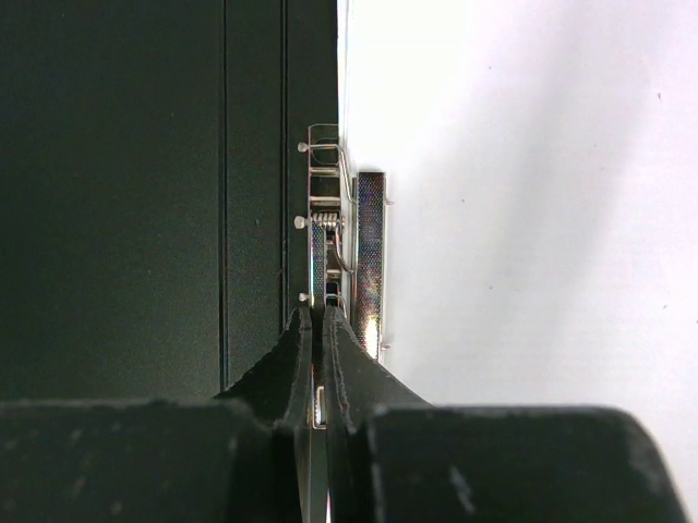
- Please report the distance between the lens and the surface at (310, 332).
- about 11.9 cm
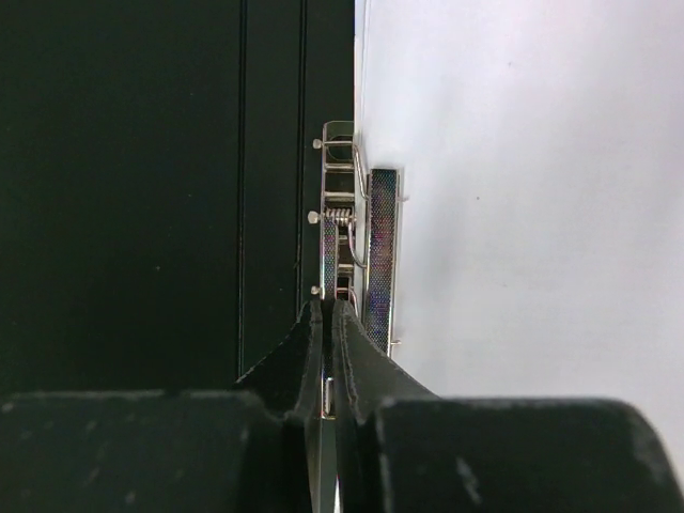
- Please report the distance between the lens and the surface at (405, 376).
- about 8.5 cm
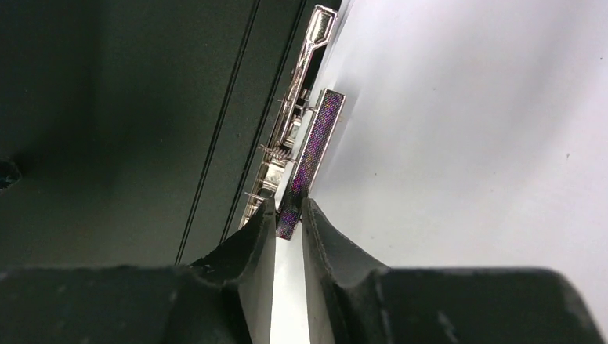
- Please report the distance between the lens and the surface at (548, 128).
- about 15.4 cm
